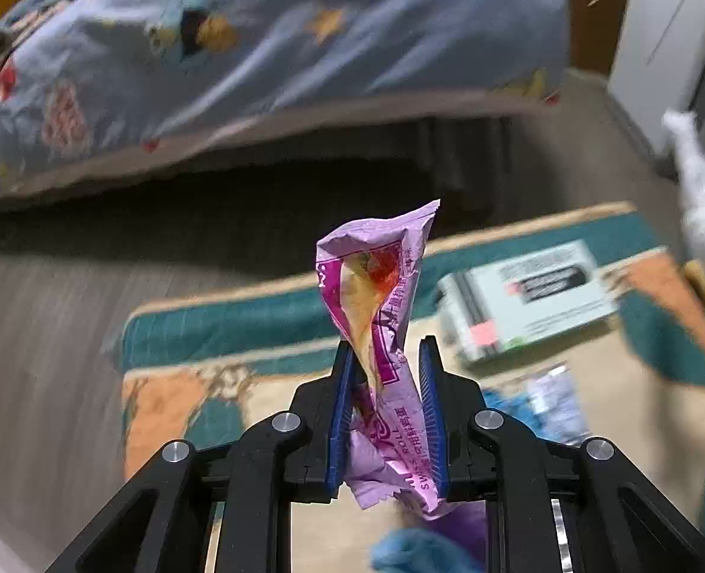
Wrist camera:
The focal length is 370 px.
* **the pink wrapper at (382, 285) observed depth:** 11.6 cm
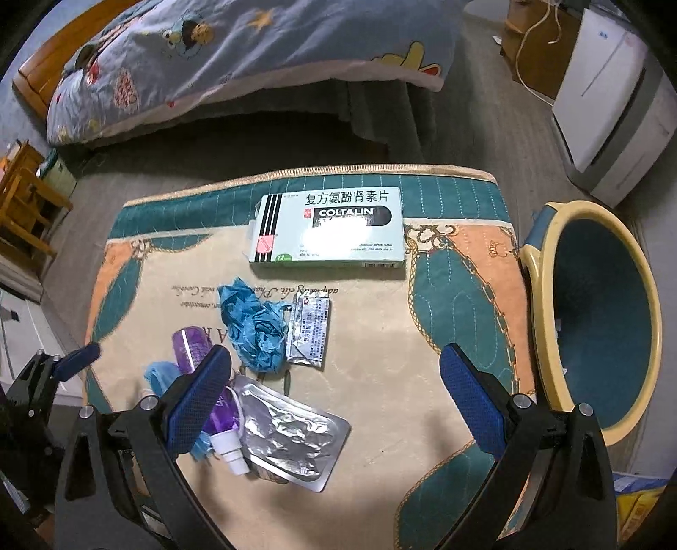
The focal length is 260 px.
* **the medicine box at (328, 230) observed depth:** 20.9 cm
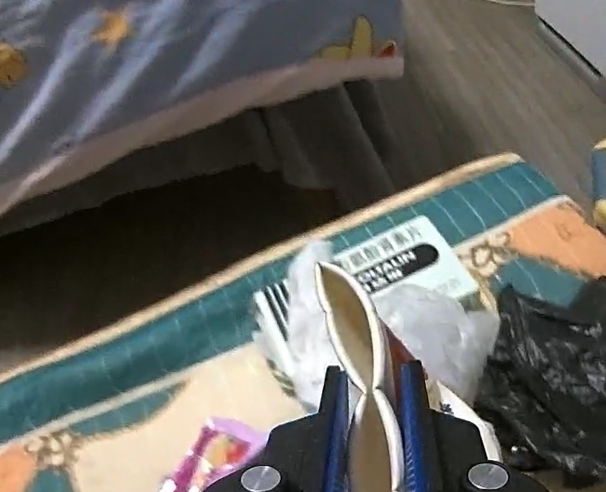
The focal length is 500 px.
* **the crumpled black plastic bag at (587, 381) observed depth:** 20.6 cm
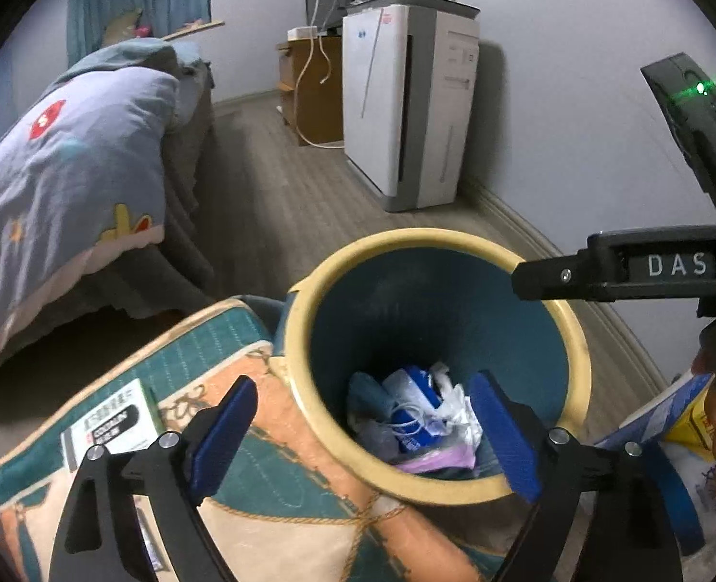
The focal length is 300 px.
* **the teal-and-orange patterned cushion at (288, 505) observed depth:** 15.8 cm
